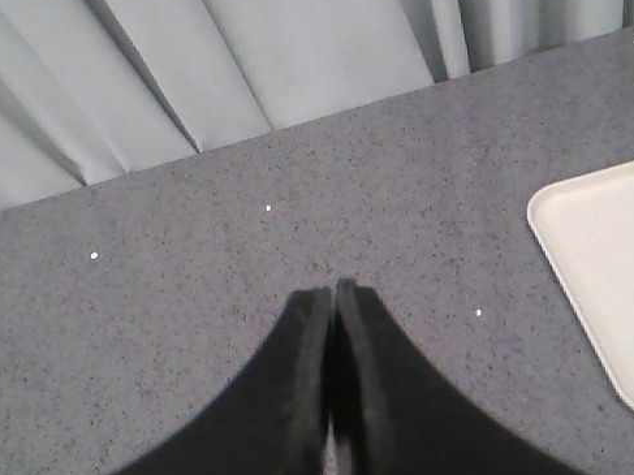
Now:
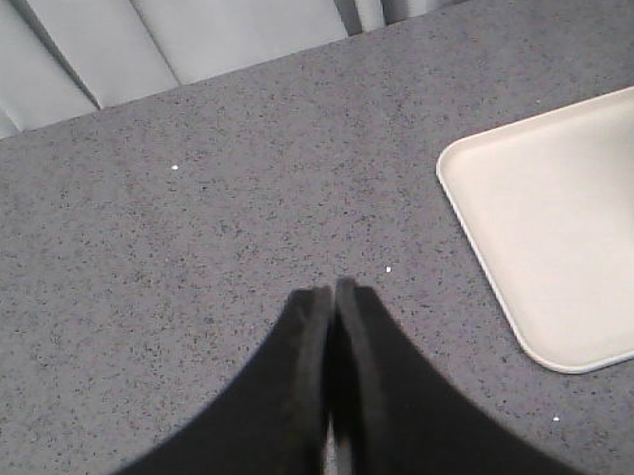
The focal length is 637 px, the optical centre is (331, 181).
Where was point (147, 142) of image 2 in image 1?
[243, 183]
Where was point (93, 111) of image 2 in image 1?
[193, 154]
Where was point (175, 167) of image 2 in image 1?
[268, 207]
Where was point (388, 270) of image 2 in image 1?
[478, 313]
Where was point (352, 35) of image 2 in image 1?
[437, 82]
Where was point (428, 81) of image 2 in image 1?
[516, 126]
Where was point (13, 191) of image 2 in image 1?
[120, 228]
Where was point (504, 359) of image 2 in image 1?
[600, 408]
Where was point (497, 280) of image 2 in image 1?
[592, 327]
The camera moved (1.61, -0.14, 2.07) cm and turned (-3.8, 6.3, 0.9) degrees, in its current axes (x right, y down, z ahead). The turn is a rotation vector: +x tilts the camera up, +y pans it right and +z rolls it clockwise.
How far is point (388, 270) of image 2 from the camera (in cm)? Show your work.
In image 1: (478, 313)
Lens distortion: small
With the camera's turn undone = (478, 313) rotated by (3.8, -6.3, -0.9) degrees = (406, 266)
Disparity in x = 406 - 388 = 18 px
Pixels from centre = 406 - 331 = 75 px
Depth = (focal length · move right - pixels from centre · move ahead) / disparity = (637 · 1.61 - 75 · 2.07) / 18 = (1025.57 - 155.25) / 18 = 870.32 / 18 = 48.4 cm
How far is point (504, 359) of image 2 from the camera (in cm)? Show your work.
In image 1: (600, 408)
Lens distortion: small
With the camera's turn undone = (600, 408) rotated by (3.8, -6.3, -0.9) degrees = (519, 350)
Disparity in x = 519 - 504 = 15 px
Pixels from centre = 519 - 331 = 188 px
Depth = (focal length · move right - pixels from centre · move ahead) / disparity = (637 · 1.61 - 188 · 2.07) / 15 = (1025.57 - 389.16) / 15 = 636.41 / 15 = 42.4 cm
